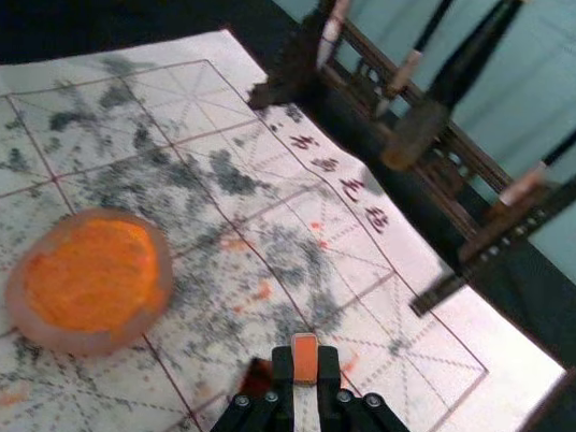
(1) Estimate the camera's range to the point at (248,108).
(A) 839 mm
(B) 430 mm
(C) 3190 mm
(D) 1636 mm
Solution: B
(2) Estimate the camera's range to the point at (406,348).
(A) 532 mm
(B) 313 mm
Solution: B
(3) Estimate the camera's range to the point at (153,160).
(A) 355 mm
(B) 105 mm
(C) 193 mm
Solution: A
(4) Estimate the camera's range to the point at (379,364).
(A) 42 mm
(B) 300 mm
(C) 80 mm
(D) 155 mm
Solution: B
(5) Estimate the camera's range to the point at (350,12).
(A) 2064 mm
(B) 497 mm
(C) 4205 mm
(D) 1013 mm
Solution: B
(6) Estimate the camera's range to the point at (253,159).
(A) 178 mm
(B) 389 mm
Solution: B
